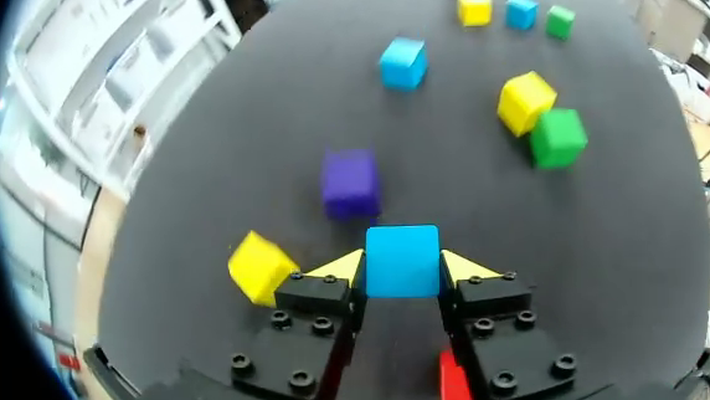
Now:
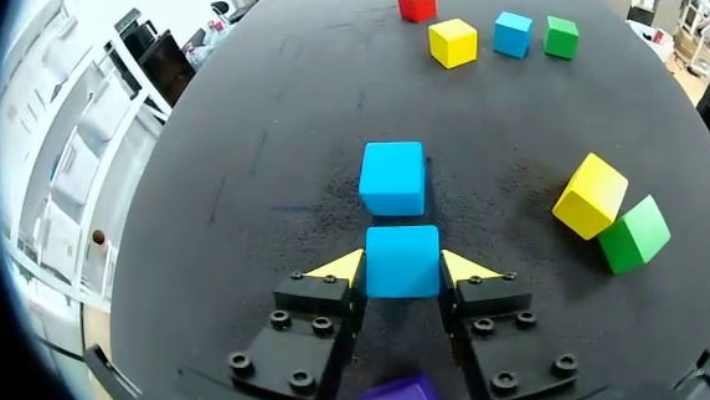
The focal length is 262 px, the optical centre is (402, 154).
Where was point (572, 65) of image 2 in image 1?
[566, 45]
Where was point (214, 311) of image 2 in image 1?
[255, 129]
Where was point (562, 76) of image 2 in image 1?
[552, 48]
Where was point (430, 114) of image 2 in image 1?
[441, 46]
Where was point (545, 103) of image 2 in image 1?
[526, 58]
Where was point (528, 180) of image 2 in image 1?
[490, 91]
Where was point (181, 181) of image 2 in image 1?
[259, 60]
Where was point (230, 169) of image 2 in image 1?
[300, 55]
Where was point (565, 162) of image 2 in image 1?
hidden
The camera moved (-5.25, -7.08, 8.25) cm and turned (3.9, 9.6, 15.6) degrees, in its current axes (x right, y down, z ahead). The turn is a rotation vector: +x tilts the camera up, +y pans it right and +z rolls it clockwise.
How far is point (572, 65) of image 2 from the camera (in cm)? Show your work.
Match in image 1: (566, 45)
Lens distortion: too large to triangulate
Estimated depth ≈ 20.3 cm
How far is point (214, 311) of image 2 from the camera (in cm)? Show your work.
Match in image 1: (255, 129)
Lens distortion: too large to triangulate
Estimated depth ≈ 11.7 cm
